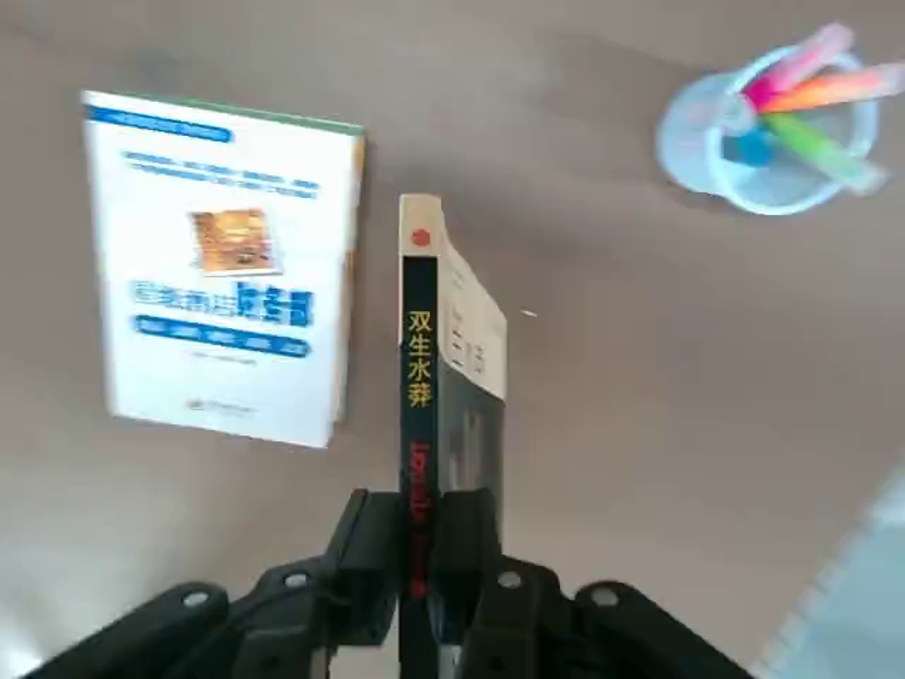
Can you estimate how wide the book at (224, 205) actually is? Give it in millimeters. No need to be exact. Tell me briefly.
Around 181 millimeters, I'd say.
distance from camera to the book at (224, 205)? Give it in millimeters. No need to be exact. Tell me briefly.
That's 371 millimeters.
